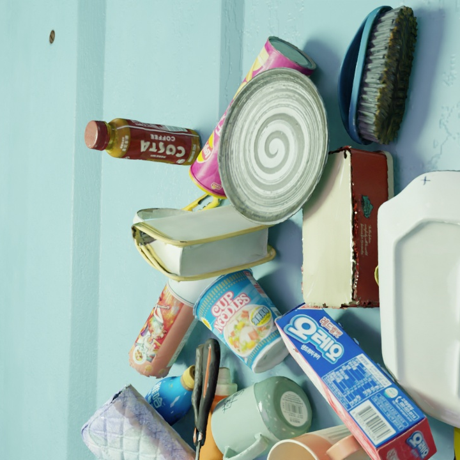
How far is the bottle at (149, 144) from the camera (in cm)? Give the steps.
Edges: (84, 134), (201, 147)
Physical span across the line of sight ≈ 17.2 cm
Apparent span = √((201 - 84)² + (147 - 134)²) = 118 px
Focal length ≈ 590 px
Depth = focal length · physical span / apparent span = 590 · 17.2 / 118 = 86.0 cm
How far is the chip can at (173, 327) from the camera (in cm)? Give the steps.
Edges: (197, 280), (144, 376)
Physical span across the line of sight ≈ 15.9 cm
Apparent span = √((197 - 144)² + (376 - 280)²) = 110 px
Depth = focal length · physical span / apparent span = 590 · 15.9 / 110 = 85.3 cm
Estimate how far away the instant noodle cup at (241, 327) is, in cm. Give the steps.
Edges: (211, 284), (288, 355)
Physical span across the line of sight ≈ 13.3 cm
Apparent span = √((288 - 211)² + (355 - 284)²) = 105 px
Depth = focal length · physical span / apparent span = 590 · 13.3 / 105 = 74.7 cm
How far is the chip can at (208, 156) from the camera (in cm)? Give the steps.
Edges: (297, 47), (198, 188)
Physical span across the line of sight ≈ 22.3 cm
Apparent span = √((297 - 198)² + (188 - 47)²) = 172 px
Depth = focal length · physical span / apparent span = 590 · 22.3 / 172 = 76.5 cm
